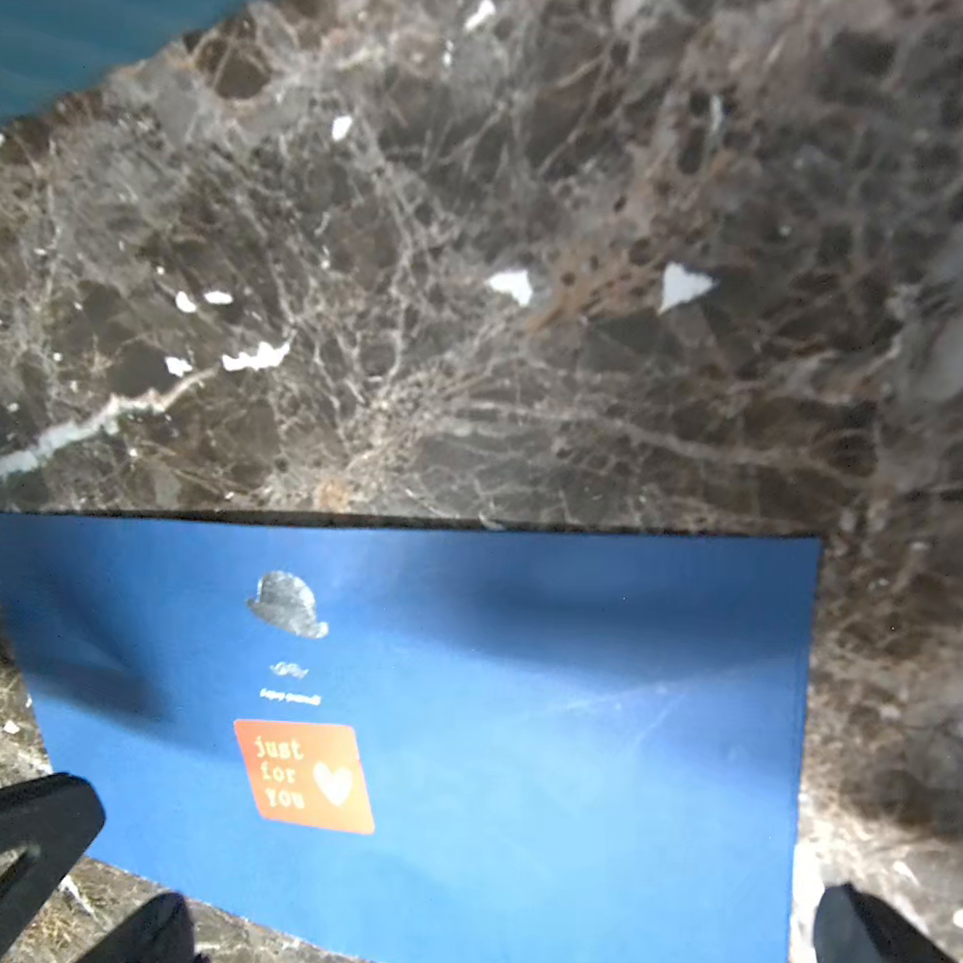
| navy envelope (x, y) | column 490, row 708 |
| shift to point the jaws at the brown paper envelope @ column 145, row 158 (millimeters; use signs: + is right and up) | no brown paper envelope in this image |
